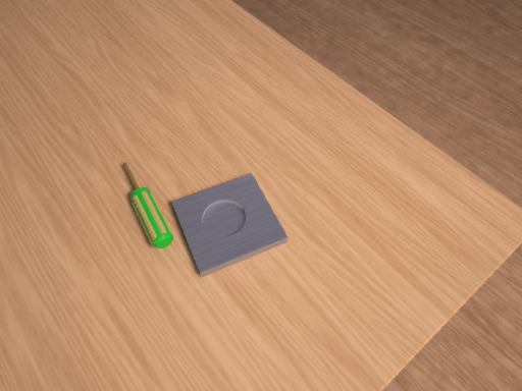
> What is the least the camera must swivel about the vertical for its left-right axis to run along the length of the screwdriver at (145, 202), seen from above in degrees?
about 60 deg
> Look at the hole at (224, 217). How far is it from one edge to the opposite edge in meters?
about 0.045 m
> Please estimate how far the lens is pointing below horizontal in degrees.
about 56 deg
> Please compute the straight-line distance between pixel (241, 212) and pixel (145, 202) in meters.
about 0.100 m
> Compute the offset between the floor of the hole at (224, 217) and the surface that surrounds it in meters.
about 0.005 m
